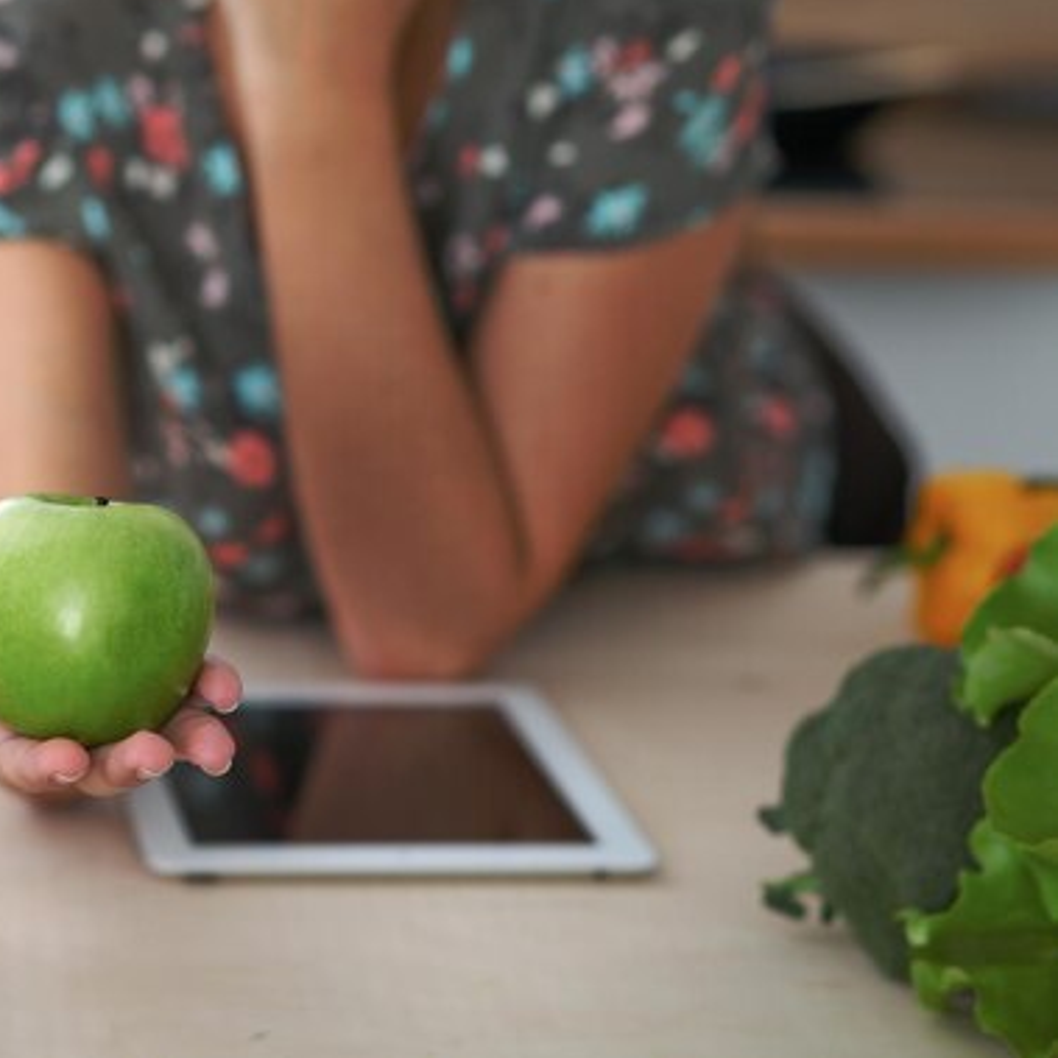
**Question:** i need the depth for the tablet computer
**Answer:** roughly 6.2ft

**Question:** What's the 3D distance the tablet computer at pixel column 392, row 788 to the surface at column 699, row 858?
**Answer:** roughly 0.5ft

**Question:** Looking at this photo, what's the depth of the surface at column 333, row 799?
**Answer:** roughly 6.2ft

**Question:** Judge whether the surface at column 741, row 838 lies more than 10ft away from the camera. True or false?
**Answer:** false

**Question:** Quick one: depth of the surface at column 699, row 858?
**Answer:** roughly 6.0ft

